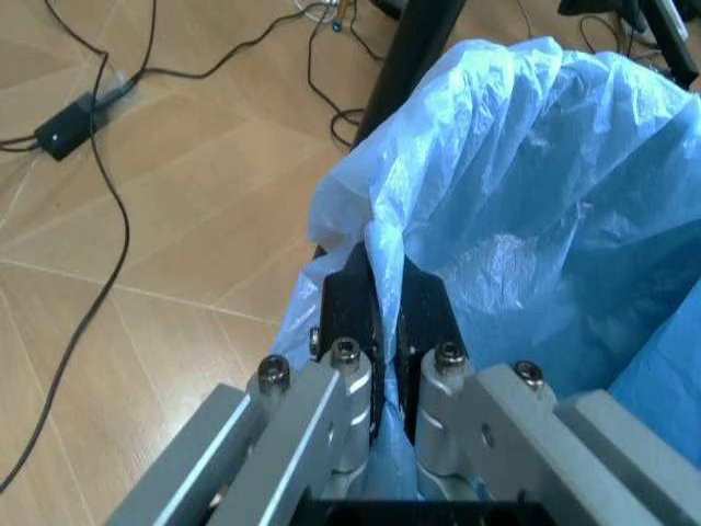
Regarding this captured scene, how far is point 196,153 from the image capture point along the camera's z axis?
0.813 meters

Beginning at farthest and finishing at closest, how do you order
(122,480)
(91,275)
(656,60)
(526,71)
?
(656,60) > (91,275) > (122,480) > (526,71)

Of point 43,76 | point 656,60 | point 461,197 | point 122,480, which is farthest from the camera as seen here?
point 656,60

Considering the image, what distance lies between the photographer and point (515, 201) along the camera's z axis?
176 millimetres

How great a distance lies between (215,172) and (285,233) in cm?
19.3

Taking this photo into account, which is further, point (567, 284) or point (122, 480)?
point (122, 480)

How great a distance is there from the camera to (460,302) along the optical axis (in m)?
0.195

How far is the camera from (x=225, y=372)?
66.2 cm

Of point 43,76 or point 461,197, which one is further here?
point 43,76

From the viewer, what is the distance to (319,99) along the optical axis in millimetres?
977

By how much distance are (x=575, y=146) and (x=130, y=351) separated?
0.701 metres

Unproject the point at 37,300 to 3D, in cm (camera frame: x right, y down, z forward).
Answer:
(-54.8, 4.6, 62.1)

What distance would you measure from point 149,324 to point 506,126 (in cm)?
67.9

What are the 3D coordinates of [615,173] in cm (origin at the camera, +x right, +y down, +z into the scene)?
(12.5, -3.2, 16.6)

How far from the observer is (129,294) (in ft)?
2.183

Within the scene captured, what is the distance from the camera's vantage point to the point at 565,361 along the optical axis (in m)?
0.201

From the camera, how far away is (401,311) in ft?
0.318

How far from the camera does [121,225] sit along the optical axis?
707 mm

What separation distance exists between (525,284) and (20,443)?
0.728 m

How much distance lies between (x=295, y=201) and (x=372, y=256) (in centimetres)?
75.5

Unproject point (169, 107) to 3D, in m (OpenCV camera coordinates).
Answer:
(-0.425, -0.280, 0.838)

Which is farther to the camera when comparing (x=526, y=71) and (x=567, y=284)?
(x=567, y=284)

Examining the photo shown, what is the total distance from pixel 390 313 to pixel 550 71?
0.110 metres
